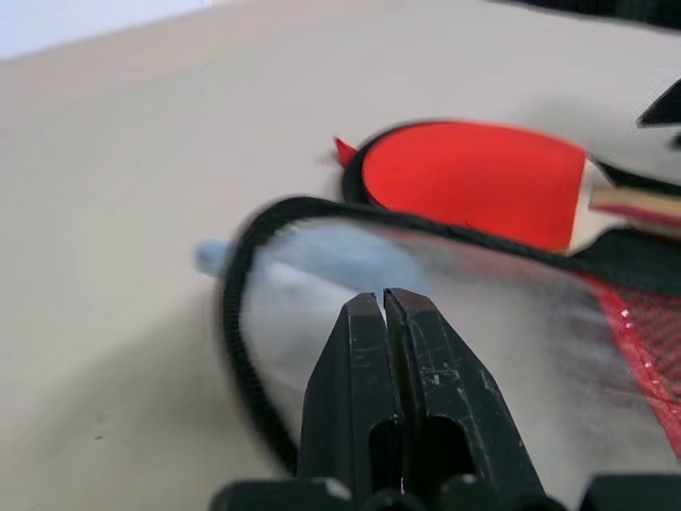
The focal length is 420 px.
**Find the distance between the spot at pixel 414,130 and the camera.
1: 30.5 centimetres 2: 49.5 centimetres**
1

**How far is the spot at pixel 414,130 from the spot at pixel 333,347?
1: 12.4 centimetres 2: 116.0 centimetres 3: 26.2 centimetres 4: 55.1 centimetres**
3

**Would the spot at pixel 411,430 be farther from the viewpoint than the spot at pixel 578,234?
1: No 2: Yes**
1

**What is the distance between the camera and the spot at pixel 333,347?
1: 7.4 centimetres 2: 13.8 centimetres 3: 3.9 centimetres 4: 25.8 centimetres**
1

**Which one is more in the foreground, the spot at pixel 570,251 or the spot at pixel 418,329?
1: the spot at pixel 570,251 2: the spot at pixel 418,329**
2

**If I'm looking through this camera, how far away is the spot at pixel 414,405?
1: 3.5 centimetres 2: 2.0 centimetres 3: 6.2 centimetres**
3

